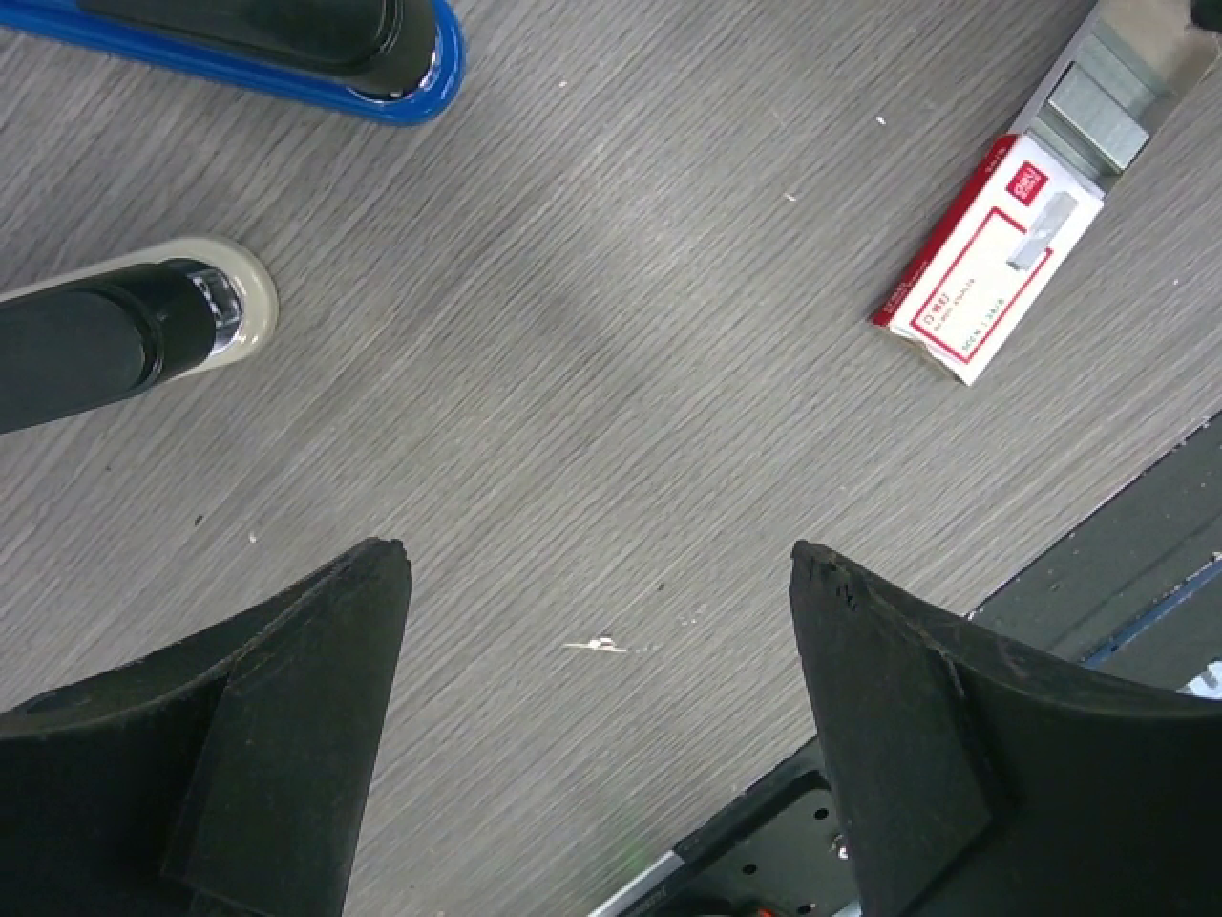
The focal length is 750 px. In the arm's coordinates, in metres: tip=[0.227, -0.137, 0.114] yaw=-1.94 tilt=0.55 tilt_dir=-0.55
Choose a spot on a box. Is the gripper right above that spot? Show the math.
Box: at (1135, 58)
Going straight down, the gripper lands at: (564, 416)
Error right in the image ≈ 0.176 m
Error up in the image ≈ 0.110 m
Image right, in the arm's axes = (cos(yaw), sin(yaw)) = (cos(-1.94), sin(-1.94)) = (-0.361, -0.933)
Image up, in the arm's axes = (-sin(yaw), cos(yaw)) = (0.933, -0.361)
Move = error right * image right + error up * image up = 0.176 * (-0.361, -0.933) + 0.110 * (0.933, -0.361) = (0.039, -0.204) m
New position = tip + move = (0.227, -0.137) + (0.039, -0.204) = (0.266, -0.341) m
Distance to move = sqrt(0.039^2 + (-0.204)^2) = 0.208 m
Lined up (within 0.02 m)? 0.208 >= 0.02, so no
